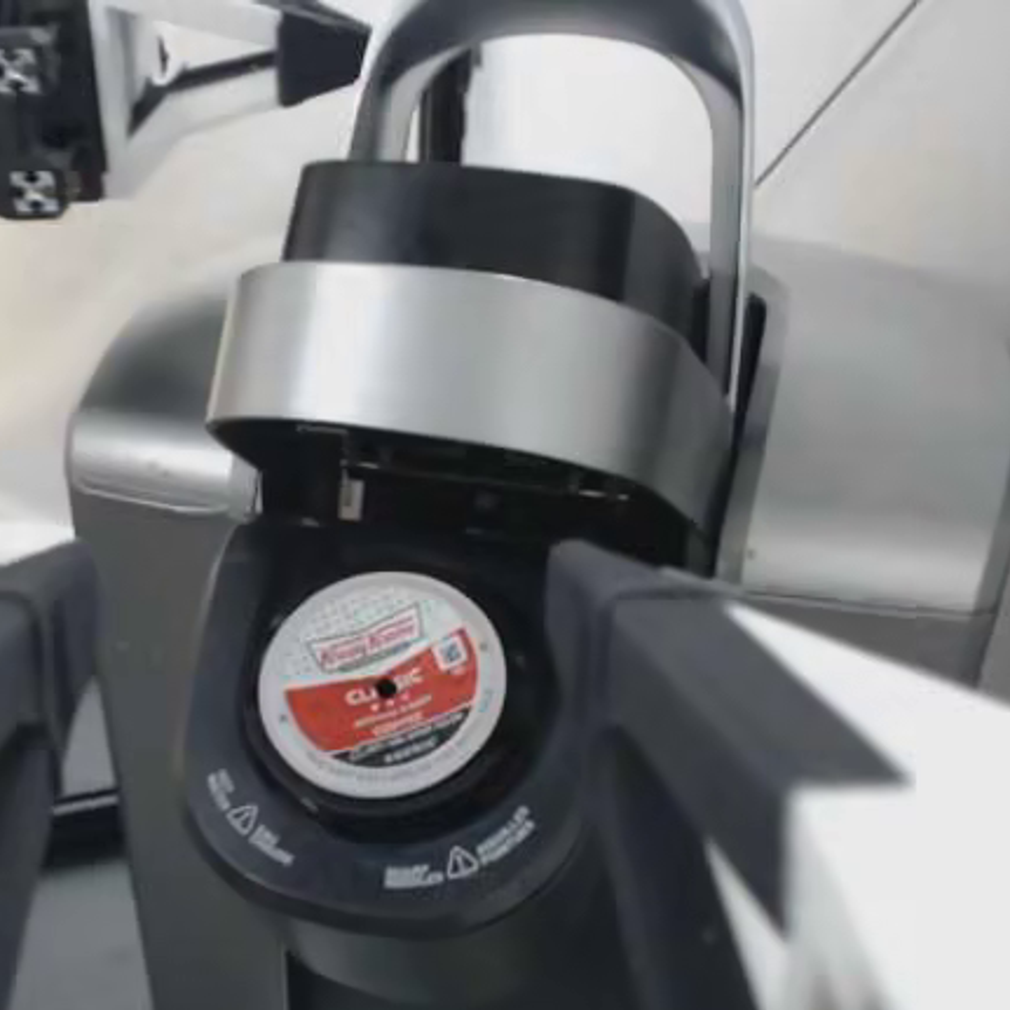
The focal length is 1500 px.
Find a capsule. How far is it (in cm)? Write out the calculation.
Position in the image: (380, 666)
Edge pixels: (258, 686), (505, 686)
Size in pixels = 505 − 258 = 247 px
True size ≈ 5.1 cm
Distance from the camera = focal length × true size / size in pixels = 1500 × 5.1 / 247 = 31.0 cm
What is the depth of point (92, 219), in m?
0.91
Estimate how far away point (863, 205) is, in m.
0.60
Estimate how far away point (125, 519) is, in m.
0.40
